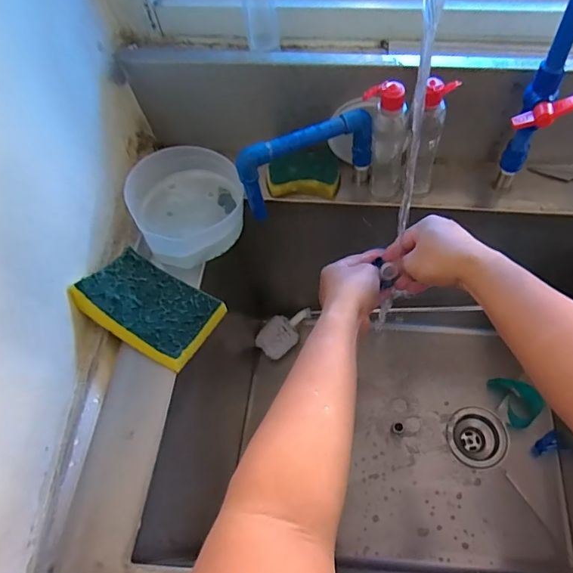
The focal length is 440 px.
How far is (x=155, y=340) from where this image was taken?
0.509 meters

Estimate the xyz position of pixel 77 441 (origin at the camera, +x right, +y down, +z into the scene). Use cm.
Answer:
(-21.7, 16.6, 48.5)

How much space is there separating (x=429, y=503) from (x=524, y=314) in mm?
551

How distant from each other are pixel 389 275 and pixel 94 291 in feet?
1.111

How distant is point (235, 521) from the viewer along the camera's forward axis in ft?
0.890

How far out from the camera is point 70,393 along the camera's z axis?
0.501 meters

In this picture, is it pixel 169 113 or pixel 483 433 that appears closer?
pixel 169 113

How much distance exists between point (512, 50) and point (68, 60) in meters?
0.534

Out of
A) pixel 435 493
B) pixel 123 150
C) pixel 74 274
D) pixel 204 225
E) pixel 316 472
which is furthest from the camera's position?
pixel 435 493

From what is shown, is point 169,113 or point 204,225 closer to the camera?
point 204,225

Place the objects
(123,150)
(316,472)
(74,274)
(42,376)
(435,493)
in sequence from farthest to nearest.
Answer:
1. (435,493)
2. (123,150)
3. (74,274)
4. (42,376)
5. (316,472)

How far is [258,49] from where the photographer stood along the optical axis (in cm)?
59.1

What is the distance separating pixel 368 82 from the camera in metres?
0.562

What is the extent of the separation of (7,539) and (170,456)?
15.9 cm

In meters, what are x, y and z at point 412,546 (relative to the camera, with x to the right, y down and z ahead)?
(0.220, 0.451, 0.722)

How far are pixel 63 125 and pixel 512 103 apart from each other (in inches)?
20.80

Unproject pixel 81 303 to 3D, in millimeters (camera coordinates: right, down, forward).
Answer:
(-224, 21, 518)

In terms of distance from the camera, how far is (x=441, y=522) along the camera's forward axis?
0.729m

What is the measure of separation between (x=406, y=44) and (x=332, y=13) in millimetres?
106

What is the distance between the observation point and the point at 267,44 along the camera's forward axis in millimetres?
593

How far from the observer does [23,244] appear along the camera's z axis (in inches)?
17.67

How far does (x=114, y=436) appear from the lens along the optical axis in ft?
1.609

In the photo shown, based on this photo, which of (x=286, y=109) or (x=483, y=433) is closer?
(x=286, y=109)
